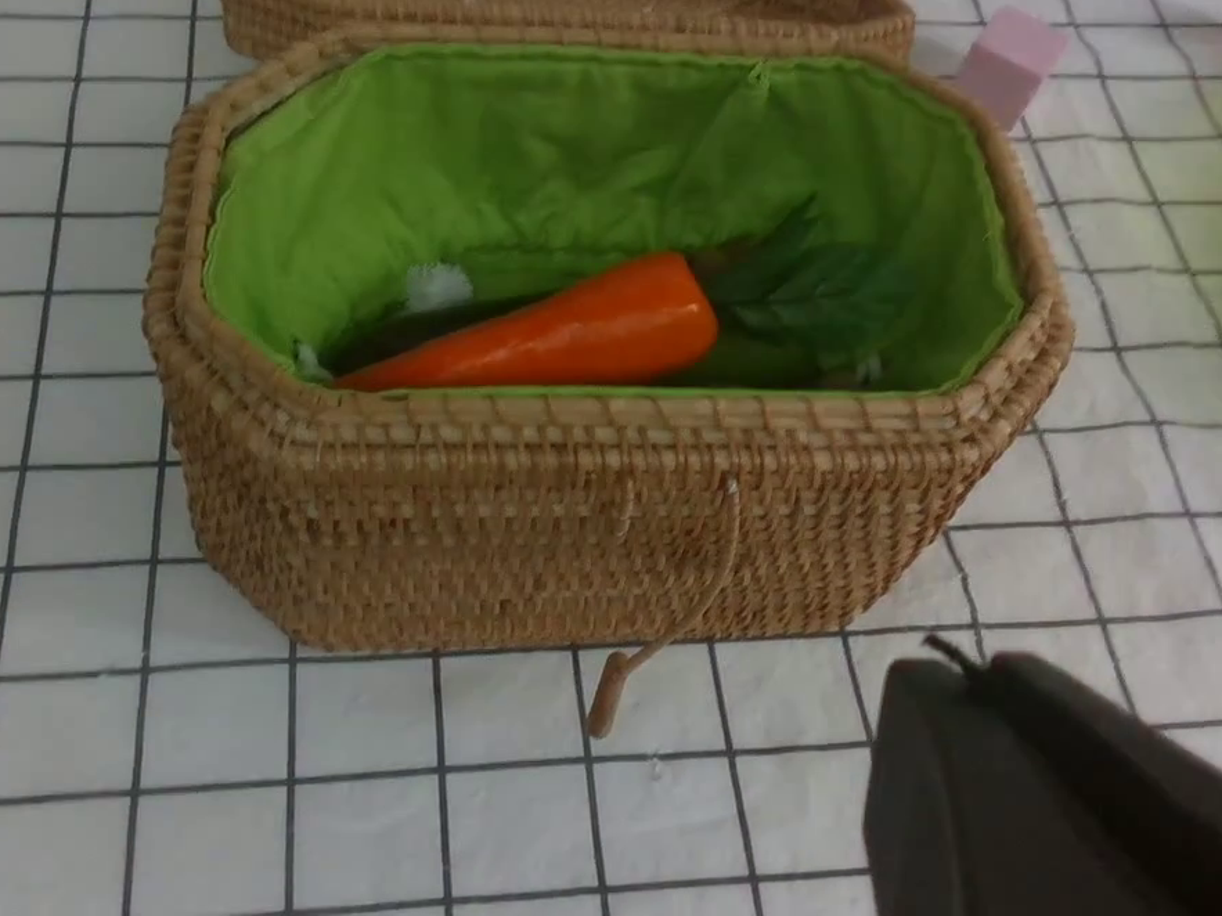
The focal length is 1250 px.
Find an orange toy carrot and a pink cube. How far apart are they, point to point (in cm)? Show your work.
Orange toy carrot: at (623, 325), depth ≈ 40.5 cm
Pink cube: at (1017, 49), depth ≈ 56.5 cm
Offset in the image plane ≈ 23.9 cm
Depth offset = 56.5 - 40.5 = 16.0 cm
Straight-line distance = sqrt(offset in the image plane^2 + depth offset^2) = sqrt(23.9^2 + 16.0^2) = 28.8 cm
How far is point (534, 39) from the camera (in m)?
0.415
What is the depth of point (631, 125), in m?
0.438
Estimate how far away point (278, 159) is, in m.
0.400
